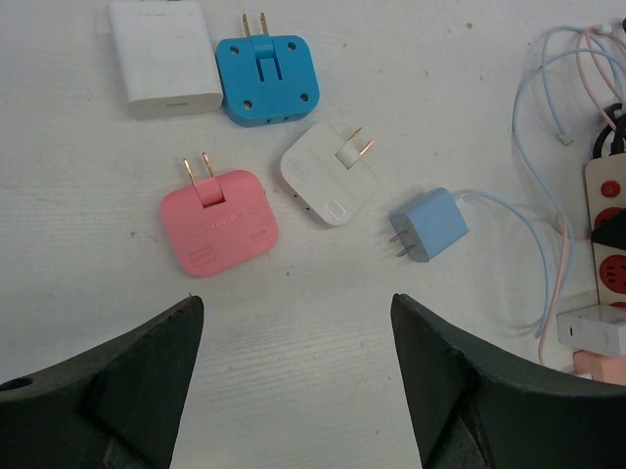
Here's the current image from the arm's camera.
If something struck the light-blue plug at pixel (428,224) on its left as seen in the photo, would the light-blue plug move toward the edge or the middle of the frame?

the edge

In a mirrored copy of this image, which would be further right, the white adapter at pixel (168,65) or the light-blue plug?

the white adapter

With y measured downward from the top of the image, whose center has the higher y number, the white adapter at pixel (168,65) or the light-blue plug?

the light-blue plug

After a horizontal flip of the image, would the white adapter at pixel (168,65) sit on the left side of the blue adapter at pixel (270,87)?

no

